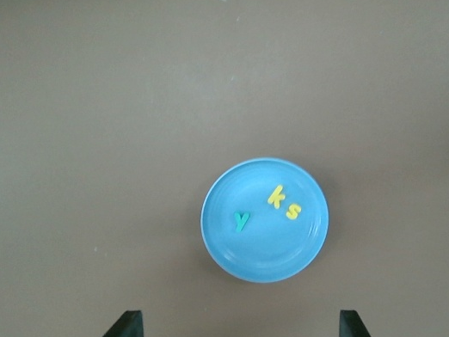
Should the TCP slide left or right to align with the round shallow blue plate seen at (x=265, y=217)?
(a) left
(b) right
(b) right
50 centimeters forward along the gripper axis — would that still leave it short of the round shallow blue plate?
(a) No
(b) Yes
(a) No
